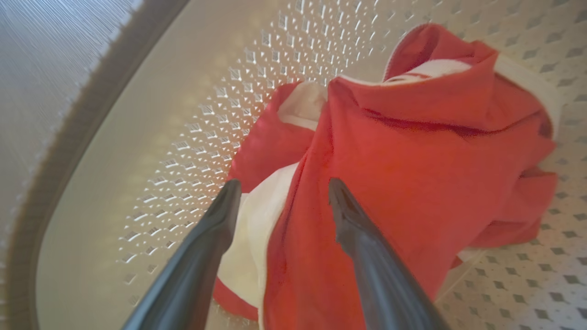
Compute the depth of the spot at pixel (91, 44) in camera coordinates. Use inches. Estimated at 12.1 in.
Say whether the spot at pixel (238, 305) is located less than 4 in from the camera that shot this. No
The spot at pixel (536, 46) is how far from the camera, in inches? 7.5 in or so.
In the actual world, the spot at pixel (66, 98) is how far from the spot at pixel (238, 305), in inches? About 14.5 in.
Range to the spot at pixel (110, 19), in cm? Close to 30.2 cm.
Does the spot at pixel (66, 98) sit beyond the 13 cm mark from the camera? Yes
